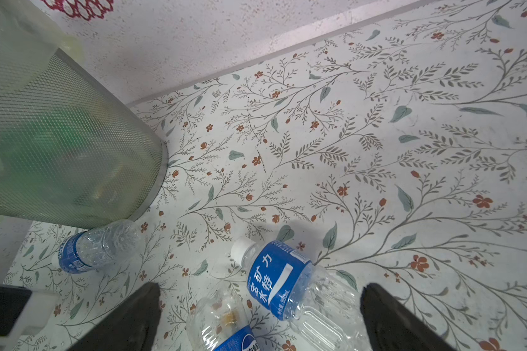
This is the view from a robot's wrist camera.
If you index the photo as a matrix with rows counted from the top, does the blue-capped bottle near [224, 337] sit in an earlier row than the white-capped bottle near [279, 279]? No.
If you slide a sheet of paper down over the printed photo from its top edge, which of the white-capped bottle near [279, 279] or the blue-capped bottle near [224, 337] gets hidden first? The white-capped bottle.
